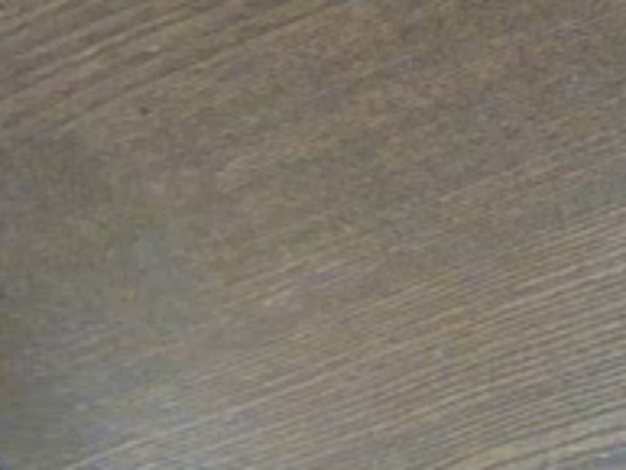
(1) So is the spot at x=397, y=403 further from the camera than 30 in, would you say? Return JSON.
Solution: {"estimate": false}
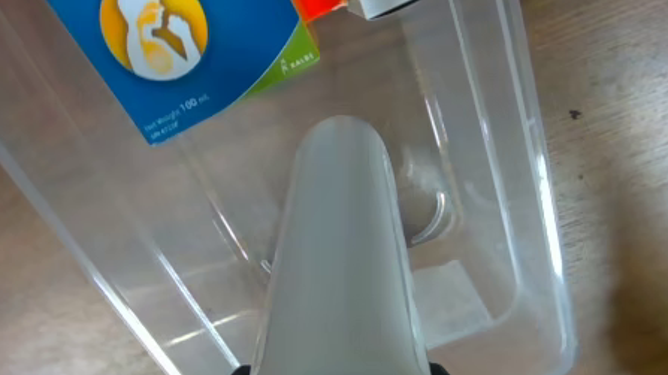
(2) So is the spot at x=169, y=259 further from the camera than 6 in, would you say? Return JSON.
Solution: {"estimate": true}
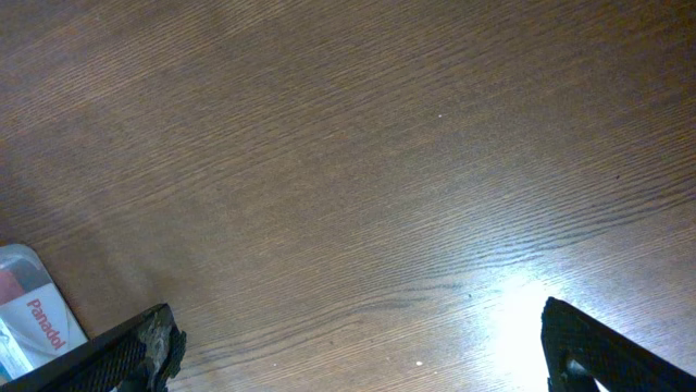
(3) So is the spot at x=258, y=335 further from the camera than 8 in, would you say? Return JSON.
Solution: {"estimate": true}
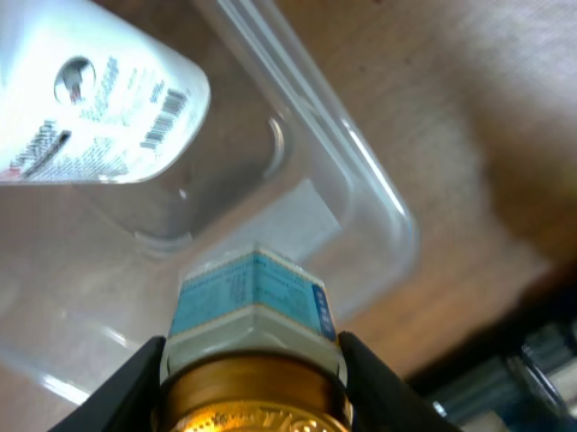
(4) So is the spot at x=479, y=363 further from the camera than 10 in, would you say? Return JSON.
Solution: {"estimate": true}
